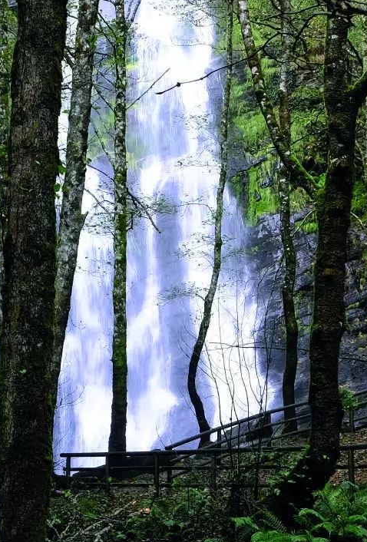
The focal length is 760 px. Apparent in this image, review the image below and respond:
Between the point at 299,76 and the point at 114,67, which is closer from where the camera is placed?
the point at 114,67

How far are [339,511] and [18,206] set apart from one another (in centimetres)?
595

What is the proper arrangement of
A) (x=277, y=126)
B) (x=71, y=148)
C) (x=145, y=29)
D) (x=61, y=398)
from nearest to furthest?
(x=71, y=148), (x=277, y=126), (x=61, y=398), (x=145, y=29)

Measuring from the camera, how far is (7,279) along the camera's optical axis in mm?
4601

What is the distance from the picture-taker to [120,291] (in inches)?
677

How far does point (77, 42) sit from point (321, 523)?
8.37m

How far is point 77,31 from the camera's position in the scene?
1301 centimetres

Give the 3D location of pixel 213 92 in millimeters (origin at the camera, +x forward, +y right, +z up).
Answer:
(30879, 1245, 7104)

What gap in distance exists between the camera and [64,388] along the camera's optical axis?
2660cm

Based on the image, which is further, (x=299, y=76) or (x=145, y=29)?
(x=145, y=29)

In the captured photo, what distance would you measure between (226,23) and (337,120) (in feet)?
50.7

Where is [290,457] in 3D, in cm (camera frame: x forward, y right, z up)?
(1128, 161, -280)

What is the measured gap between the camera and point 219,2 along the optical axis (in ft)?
77.5

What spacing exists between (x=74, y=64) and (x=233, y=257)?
605 inches

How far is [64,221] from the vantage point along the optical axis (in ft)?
39.8

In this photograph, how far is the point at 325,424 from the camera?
8.84m

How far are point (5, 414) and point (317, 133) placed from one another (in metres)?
19.0

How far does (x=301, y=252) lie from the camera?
87.1 ft

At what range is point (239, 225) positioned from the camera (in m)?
28.3

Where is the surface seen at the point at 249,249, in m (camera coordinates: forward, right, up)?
(27.49, 2.38, 0.77)

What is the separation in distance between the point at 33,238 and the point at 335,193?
5.01 m

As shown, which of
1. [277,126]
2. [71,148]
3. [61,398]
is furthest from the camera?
[61,398]

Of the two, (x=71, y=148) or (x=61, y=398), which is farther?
(x=61, y=398)
